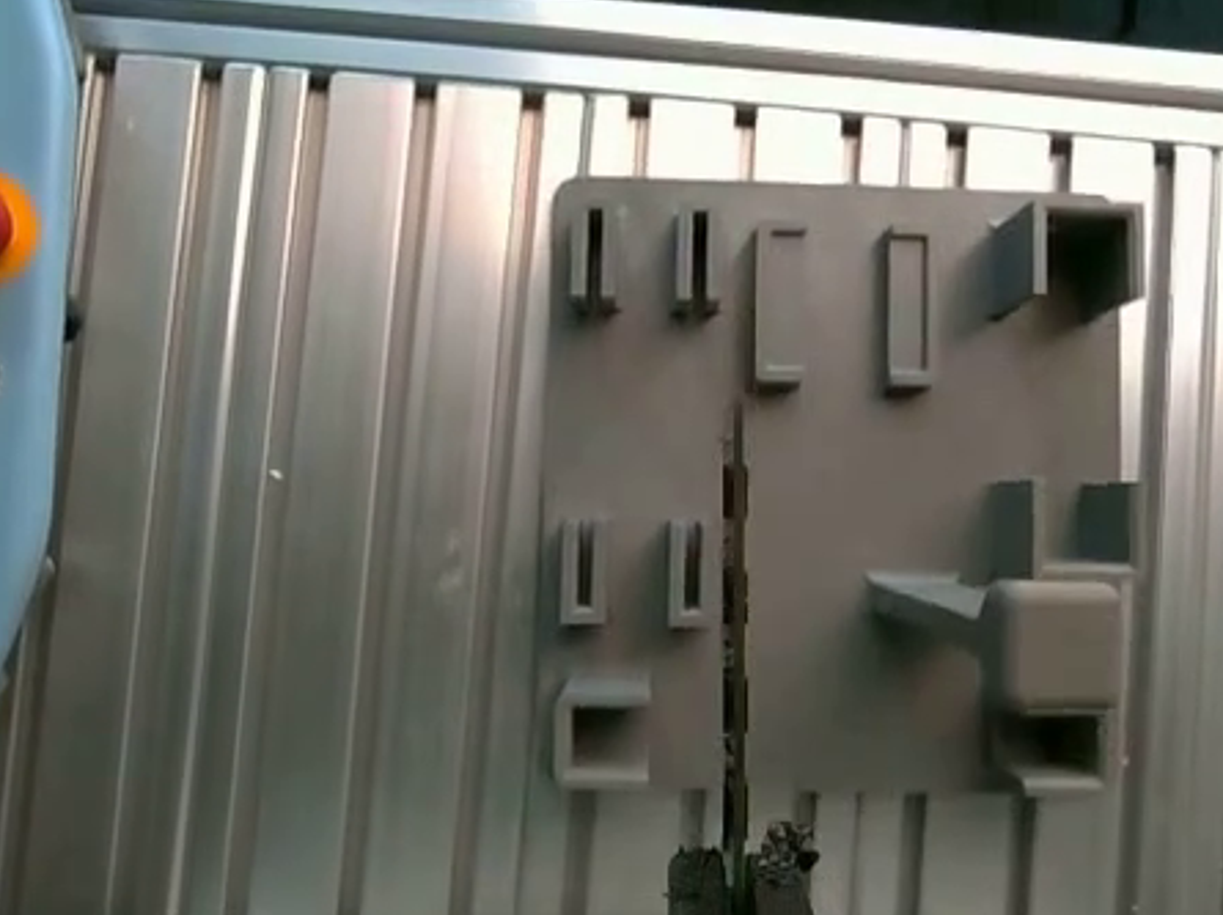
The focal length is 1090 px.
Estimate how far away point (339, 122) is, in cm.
39.6
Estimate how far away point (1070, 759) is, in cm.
36.0
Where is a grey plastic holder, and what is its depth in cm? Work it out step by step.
Pixel: (916, 344)
Endpoints: (834, 790), (847, 188)
Apparent size = sqrt((847 - 834)^2 + (790 - 188)^2) = 602 px
Actual size ≈ 21.4 cm
Depth = focal length * actual size / apparent size = 1090 * 21.4 / 602 = 38.7 cm
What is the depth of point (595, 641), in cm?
38.3
